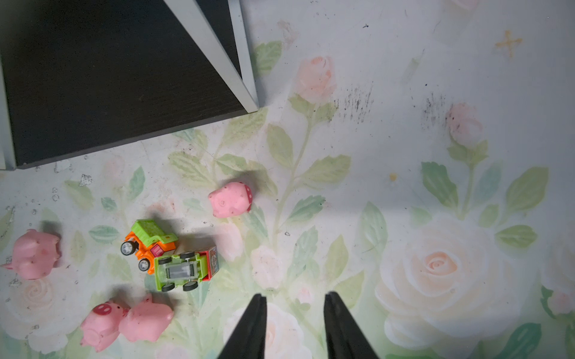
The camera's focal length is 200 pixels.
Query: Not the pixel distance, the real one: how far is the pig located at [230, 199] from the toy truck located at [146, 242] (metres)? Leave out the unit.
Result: 0.10
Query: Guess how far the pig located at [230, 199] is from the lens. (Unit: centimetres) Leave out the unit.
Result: 20
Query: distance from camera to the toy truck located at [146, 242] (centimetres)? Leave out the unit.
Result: 20
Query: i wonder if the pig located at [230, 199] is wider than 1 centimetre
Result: yes
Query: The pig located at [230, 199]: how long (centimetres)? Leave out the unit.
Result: 4
